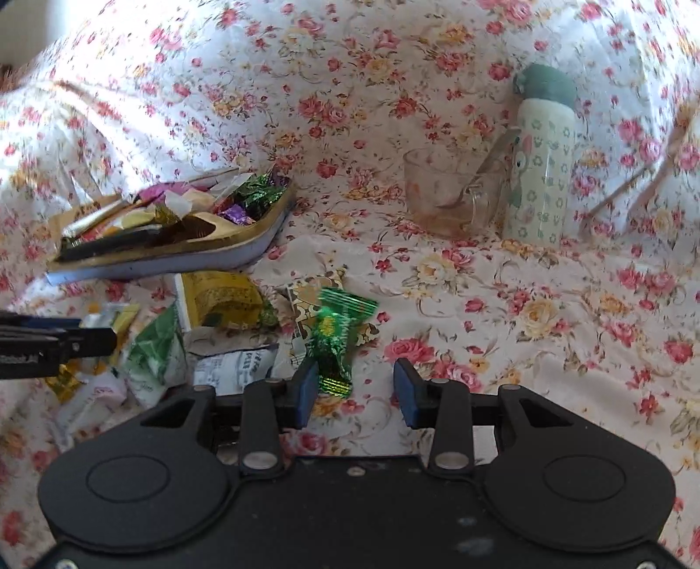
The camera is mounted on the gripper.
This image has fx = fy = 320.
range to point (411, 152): 37 centimeters
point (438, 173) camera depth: 27 centimeters
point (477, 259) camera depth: 25 centimeters
